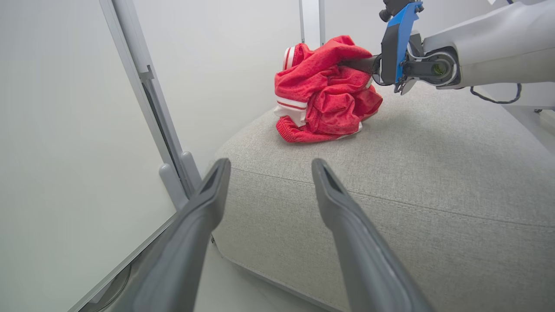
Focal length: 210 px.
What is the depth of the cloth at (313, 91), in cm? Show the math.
True size: about 14.7 cm
Opposite edges: (277, 98), (368, 82)
Apparent size = sqrt((368 - 277)^2 + (98 - 82)^2) = 92 px
Depth = focal length * true size / apparent size = 210 * 14.7 / 92 = 33.6 cm
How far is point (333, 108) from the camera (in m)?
0.314
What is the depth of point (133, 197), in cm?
53.0
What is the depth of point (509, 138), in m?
0.280
